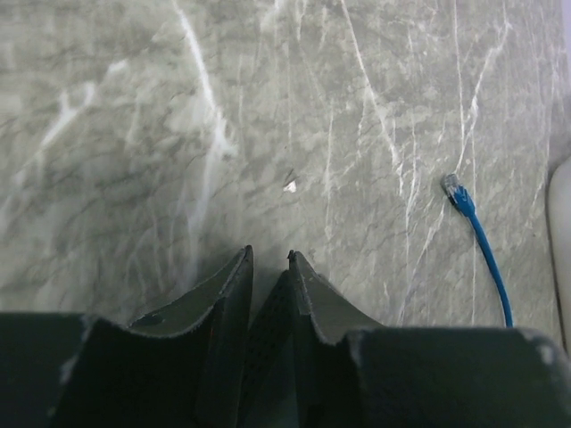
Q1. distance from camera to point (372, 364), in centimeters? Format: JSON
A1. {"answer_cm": 3.1}

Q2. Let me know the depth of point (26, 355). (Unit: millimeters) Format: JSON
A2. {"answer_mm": 32}

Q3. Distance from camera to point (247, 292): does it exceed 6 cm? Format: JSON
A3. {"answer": true}

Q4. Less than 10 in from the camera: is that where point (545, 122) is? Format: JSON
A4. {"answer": false}

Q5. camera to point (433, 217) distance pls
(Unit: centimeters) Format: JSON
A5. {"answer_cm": 25.9}

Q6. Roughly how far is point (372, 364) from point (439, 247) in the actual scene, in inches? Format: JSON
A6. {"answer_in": 10.1}

